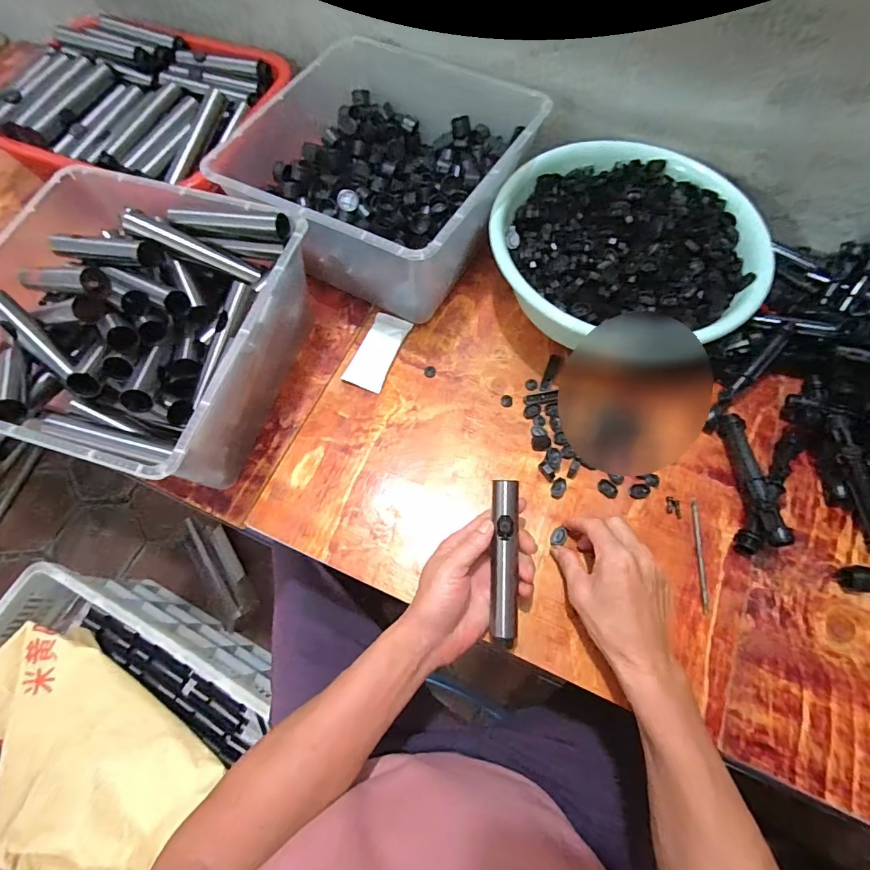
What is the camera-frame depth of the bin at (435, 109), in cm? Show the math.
Opposite edges: (204, 158), (449, 293)
Physical size across the line of sight ≈ 36.0 cm
Size in pixels = √((449 − 204)² + (293 − 158)²) = 280 px
Focal length ≈ 450 px
Distance from the camera = focal length × physical size / size in pixels = 450 × 36.0 / 280 = 57.9 cm
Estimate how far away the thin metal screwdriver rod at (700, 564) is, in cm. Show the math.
Opposite edges: (693, 501), (706, 612)
Physical size across the line of sight ≈ 11.4 cm
Size in pixels = √((706 − 693)² + (612 − 501)²) = 112 px
Distance from the camera = focal length × physical size / size in pixels = 450 × 11.4 / 112 = 45.8 cm
